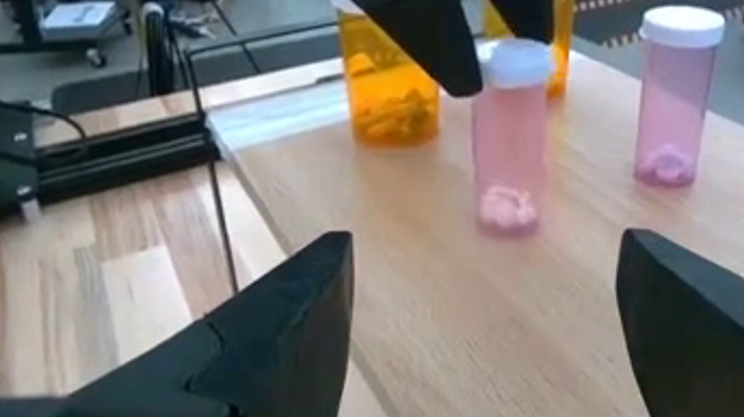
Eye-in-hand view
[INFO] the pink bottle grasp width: 23mm
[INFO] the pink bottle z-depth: 223mm
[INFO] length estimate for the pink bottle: 64mm
